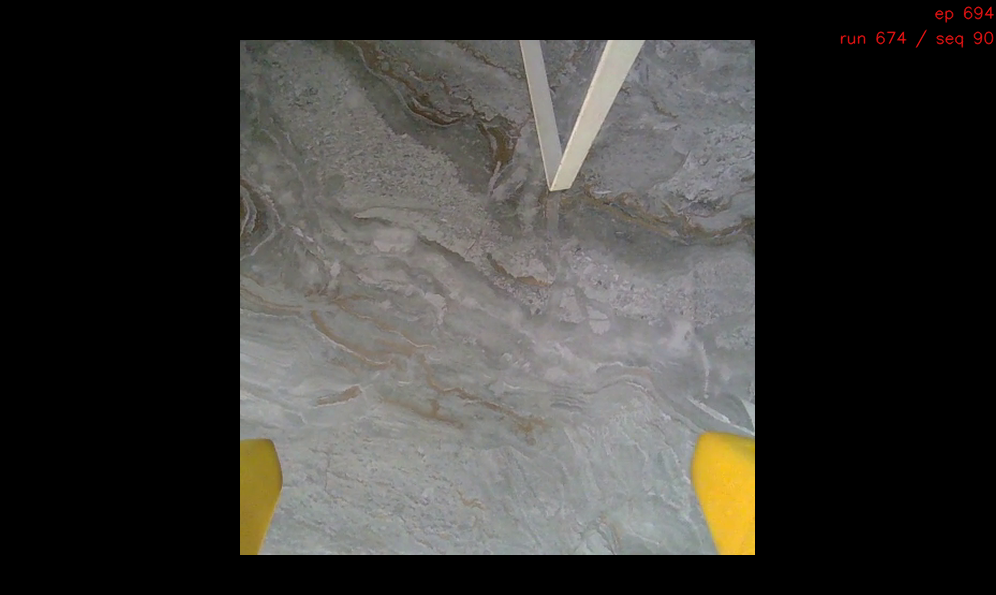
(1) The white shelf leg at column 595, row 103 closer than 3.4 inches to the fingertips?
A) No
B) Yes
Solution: A)
